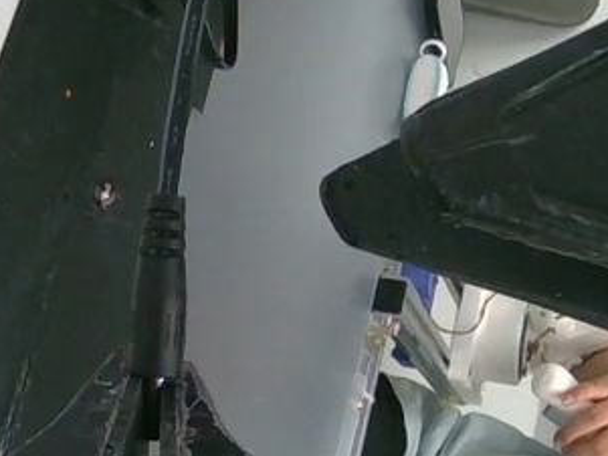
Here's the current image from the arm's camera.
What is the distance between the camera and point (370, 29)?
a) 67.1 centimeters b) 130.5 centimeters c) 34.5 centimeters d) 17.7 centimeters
a) 67.1 centimeters
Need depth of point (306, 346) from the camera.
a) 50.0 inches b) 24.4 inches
b) 24.4 inches
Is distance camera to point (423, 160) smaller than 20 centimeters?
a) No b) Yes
b) Yes
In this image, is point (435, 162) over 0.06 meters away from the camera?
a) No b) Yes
b) Yes
